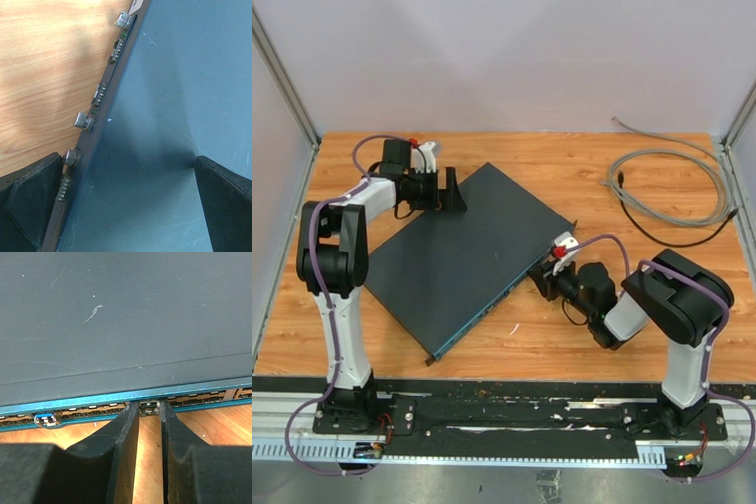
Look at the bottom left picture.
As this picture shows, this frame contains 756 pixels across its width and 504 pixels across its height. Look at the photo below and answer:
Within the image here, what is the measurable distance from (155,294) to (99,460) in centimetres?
14.9

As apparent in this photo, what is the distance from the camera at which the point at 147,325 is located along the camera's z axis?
160 mm

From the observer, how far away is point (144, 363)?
0.479 feet

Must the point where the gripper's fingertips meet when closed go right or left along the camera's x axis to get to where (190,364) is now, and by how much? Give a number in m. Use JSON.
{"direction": "right", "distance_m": 0.025}

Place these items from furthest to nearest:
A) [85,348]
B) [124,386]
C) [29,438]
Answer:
[29,438] > [85,348] > [124,386]

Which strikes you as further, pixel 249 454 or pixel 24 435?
pixel 24 435

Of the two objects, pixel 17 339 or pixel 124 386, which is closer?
pixel 124 386

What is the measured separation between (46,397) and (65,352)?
0.111 ft

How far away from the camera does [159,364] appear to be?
0.471 ft

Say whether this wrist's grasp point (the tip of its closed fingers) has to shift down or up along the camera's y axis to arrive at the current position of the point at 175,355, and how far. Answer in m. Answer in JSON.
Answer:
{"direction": "up", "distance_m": 0.033}

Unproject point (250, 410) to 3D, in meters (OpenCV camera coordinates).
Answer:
(0.092, 0.024, 0.155)

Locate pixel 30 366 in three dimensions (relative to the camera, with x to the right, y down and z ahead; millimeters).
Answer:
(-65, -8, 166)

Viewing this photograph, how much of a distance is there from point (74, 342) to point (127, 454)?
10.0cm

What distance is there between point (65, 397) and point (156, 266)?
13.1 cm

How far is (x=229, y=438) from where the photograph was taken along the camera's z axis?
0.150 meters

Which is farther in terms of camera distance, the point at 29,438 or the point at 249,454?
the point at 29,438

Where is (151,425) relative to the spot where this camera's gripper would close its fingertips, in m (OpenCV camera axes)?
(0.004, 0.017, 0.020)

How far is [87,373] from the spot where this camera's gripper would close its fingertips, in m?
0.046

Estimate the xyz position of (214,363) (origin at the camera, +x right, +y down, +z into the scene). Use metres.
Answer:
(0.055, -0.009, 0.134)

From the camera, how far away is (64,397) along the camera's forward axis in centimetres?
14.8

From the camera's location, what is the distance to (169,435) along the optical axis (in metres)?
0.087

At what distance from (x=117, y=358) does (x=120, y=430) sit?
0.067m

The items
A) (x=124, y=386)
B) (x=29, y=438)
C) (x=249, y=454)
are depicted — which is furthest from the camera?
(x=29, y=438)

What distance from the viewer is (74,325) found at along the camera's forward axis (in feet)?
0.576

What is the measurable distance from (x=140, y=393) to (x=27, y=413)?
75mm

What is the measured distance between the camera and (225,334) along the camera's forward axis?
0.142 m

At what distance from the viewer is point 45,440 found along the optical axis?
184 mm
